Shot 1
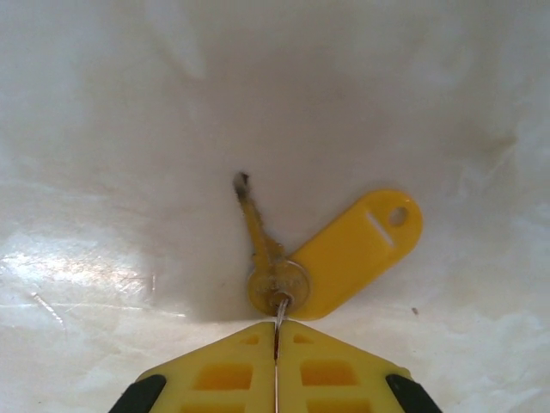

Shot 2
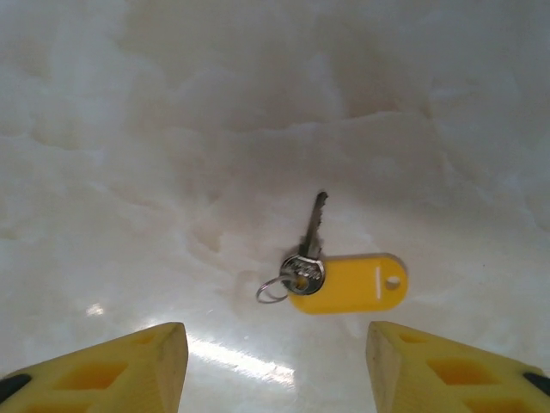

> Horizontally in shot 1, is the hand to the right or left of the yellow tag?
left
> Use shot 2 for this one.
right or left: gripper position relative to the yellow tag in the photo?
left
